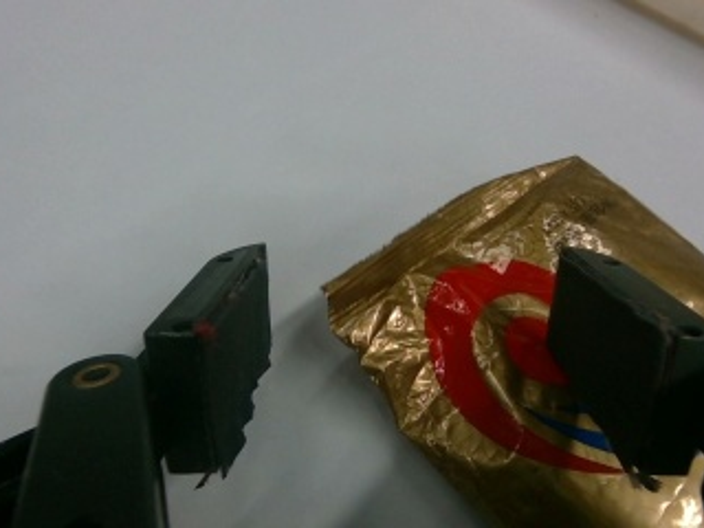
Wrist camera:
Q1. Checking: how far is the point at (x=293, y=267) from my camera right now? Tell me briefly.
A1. Around 0.126 m.

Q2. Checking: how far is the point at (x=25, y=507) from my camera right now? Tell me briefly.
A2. Around 0.048 m.

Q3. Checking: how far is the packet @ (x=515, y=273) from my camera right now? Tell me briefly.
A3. Around 0.104 m.

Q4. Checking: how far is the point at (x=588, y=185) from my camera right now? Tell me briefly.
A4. Around 0.116 m.

